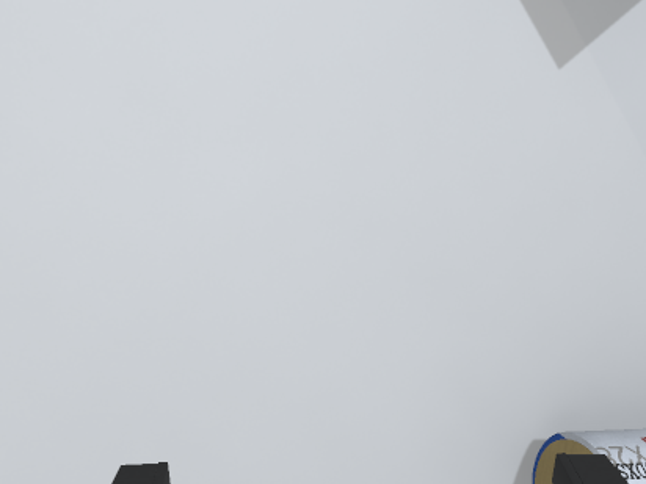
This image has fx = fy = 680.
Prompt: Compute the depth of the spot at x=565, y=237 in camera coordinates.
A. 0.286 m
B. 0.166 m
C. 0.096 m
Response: B

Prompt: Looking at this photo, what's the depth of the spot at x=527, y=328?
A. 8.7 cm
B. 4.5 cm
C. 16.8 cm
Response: C

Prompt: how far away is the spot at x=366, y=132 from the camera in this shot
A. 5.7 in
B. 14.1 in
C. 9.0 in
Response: A

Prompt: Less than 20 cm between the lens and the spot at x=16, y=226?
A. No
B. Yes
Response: B

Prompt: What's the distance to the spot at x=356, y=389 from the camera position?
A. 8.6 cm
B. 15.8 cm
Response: B

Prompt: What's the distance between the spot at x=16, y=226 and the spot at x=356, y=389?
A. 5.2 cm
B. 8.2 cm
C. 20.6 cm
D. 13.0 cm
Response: B

